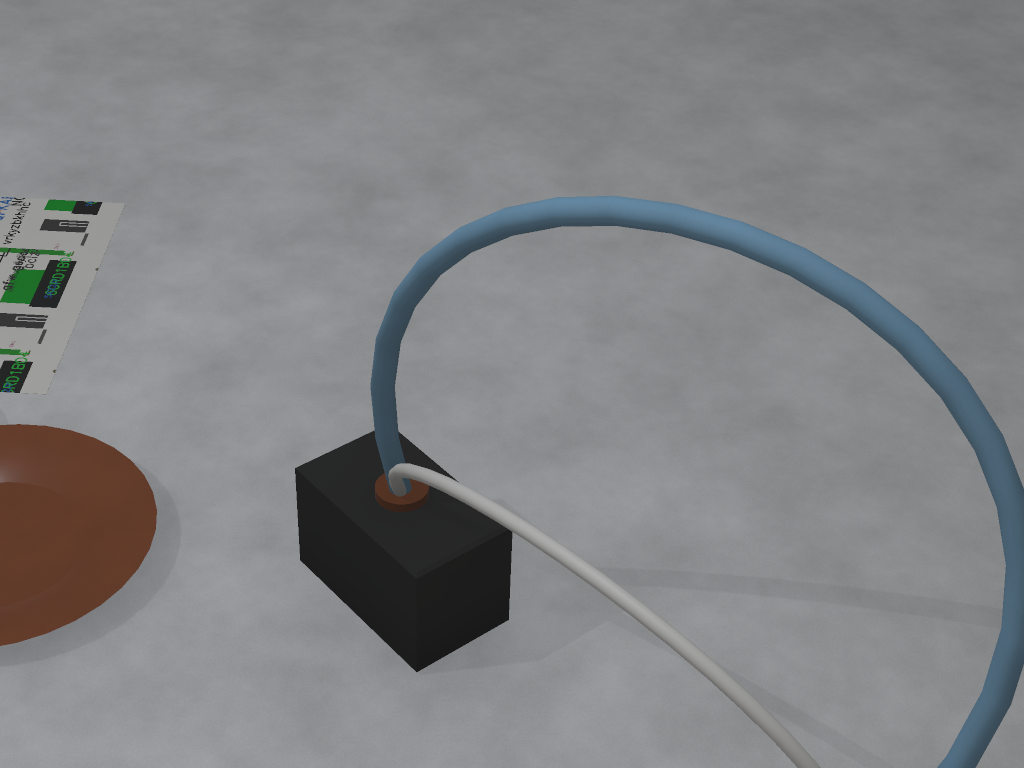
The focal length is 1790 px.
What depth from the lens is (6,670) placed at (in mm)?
872

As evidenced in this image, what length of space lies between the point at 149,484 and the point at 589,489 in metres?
0.243

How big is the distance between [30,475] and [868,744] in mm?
467

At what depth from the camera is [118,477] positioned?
3.177 ft

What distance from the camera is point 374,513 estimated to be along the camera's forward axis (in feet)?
2.854

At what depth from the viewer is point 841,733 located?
0.857 metres

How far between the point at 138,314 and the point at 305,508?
262mm

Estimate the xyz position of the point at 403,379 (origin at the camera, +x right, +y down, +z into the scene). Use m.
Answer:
(-0.065, -0.003, 1.065)

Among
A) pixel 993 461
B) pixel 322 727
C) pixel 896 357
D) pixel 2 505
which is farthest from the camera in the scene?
pixel 896 357

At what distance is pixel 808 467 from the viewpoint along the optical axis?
1.012 m

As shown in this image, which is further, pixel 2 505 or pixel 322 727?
pixel 2 505

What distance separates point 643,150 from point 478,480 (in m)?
0.384

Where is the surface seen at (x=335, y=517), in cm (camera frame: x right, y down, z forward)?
(-8.7, 6.6, 88.2)

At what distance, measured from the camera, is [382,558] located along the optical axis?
858 millimetres

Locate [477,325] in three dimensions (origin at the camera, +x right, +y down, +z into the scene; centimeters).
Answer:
(-2.1, -3.6, 111.1)

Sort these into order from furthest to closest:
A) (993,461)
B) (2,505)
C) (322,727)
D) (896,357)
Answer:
1. (896,357)
2. (2,505)
3. (322,727)
4. (993,461)

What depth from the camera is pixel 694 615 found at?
916 millimetres

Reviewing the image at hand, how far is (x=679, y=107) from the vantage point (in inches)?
52.72

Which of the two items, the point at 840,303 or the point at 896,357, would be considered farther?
the point at 896,357

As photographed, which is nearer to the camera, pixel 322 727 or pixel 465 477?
pixel 322 727

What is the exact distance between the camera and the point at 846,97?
53.53 inches

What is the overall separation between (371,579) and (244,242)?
0.370 metres

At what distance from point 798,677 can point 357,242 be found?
1.482ft
